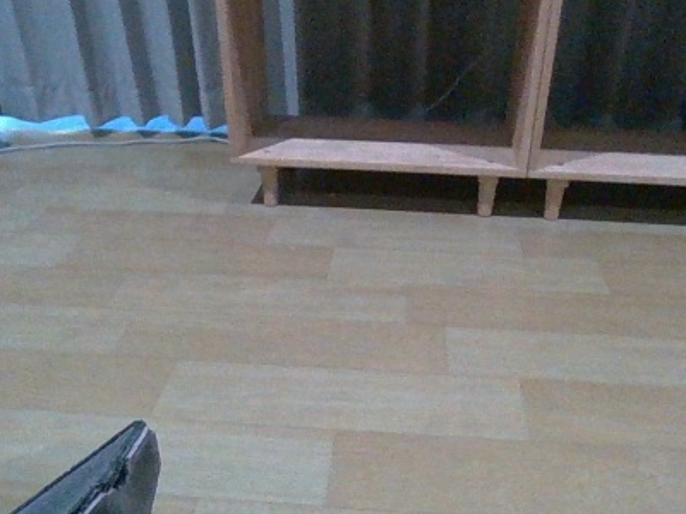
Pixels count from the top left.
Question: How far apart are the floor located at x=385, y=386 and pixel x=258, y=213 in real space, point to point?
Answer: 634 mm.

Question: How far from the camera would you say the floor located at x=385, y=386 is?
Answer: 935 mm.

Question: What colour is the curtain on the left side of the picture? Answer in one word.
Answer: Grey

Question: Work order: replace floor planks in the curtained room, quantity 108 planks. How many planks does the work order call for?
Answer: 108 planks

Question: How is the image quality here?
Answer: Dim and grainy, slightly soft

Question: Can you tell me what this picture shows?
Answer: A wood-look floor with an open wooden shelf unit on short legs standing in front of curtains, and part of a dark gripper at the lower left.

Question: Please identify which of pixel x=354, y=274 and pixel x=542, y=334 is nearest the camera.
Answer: Pixel x=542, y=334.

